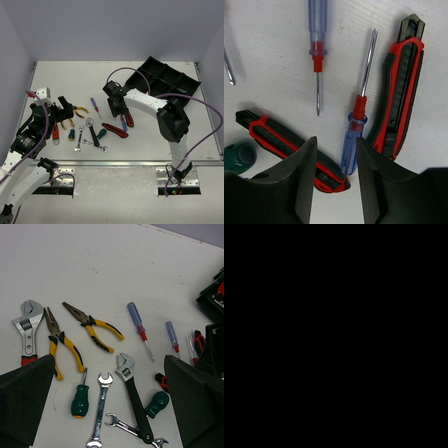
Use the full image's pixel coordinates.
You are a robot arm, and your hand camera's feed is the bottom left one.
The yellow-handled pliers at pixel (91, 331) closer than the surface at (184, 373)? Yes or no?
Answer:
No
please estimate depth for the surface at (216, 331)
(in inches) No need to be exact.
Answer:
The depth is 12 in.
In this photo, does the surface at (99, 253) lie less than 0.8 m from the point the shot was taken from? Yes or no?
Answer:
Yes
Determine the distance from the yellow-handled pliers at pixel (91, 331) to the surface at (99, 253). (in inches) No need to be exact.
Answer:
Just about 9 in.
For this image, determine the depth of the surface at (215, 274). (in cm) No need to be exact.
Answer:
About 59 cm from the camera.
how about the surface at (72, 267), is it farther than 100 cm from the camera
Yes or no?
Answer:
No
